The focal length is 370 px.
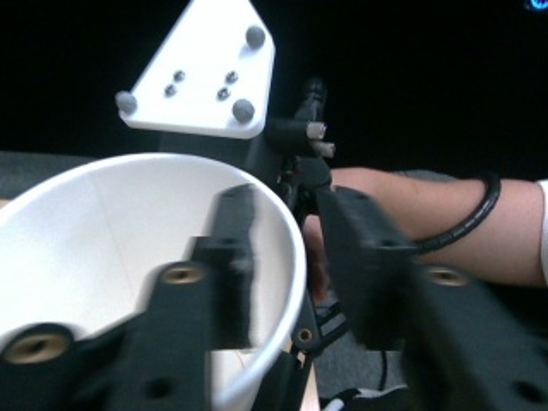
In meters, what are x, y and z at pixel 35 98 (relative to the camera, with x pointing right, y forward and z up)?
(-0.809, 1.214, 0.363)

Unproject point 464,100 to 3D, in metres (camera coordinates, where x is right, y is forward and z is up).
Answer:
(0.644, 1.281, 0.356)

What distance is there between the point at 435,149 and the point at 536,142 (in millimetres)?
352

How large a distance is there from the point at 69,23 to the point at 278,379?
4.204 ft

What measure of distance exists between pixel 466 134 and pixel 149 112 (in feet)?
4.730

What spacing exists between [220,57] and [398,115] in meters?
1.286

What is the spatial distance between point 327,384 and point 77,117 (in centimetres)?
115.7

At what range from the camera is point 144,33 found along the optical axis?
110.8 cm

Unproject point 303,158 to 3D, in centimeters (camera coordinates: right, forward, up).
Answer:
(1.3, 16.6, 2.1)

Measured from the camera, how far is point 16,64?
3.748 ft

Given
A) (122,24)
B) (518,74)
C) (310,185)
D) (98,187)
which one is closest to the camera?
(98,187)

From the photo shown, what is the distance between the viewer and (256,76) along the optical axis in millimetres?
130

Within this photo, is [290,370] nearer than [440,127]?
Yes

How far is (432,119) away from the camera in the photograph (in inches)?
51.95

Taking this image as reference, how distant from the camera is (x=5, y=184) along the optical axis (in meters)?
1.230

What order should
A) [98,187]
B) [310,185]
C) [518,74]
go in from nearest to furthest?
[98,187] → [310,185] → [518,74]

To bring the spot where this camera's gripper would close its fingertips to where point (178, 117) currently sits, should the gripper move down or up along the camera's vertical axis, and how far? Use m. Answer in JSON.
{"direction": "up", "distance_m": 0.038}

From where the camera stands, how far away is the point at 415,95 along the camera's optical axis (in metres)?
1.264

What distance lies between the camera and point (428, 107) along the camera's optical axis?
1.292 metres

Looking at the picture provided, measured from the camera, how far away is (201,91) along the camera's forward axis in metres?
0.131

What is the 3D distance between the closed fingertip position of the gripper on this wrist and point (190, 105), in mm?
57

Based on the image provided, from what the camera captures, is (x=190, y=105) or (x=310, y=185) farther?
(x=310, y=185)

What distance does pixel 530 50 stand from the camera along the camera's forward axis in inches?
46.78

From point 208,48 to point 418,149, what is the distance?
138.5cm

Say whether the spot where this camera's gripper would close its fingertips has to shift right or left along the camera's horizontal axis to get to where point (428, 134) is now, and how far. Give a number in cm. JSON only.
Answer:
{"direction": "right", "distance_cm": 55.0}

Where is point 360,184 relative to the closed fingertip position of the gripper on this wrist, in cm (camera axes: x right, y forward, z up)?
(5.4, 14.2, 2.2)

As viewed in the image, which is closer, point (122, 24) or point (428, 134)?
point (122, 24)
